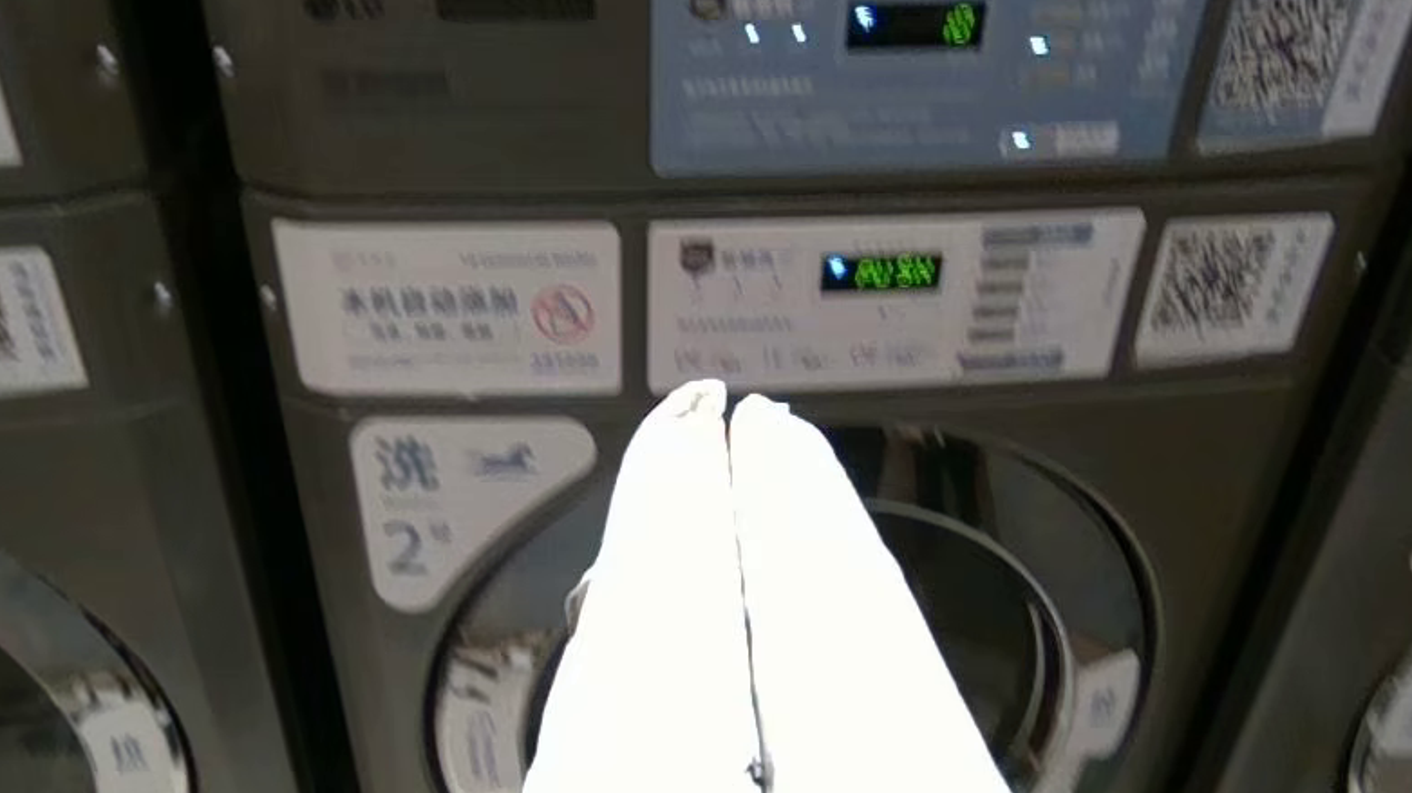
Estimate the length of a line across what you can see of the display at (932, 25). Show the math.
Actual size: about 6.8 cm
Edge pixels: (846, 27), (984, 24)
Size in the image = sqrt((984 - 846)^2 + (27 - 24)^2) = 138 px
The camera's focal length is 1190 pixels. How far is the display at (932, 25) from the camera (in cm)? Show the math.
Depth = focal length * actual size / size in the image = 1190 * 6.8 / 138 = 58.6 cm
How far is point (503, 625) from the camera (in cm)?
80.2
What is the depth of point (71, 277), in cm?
64.7
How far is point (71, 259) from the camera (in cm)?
64.1
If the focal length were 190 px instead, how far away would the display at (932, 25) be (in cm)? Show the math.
Depth = focal length * actual size / size in the image = 190 * 6.8 / 138 = 9.4 cm
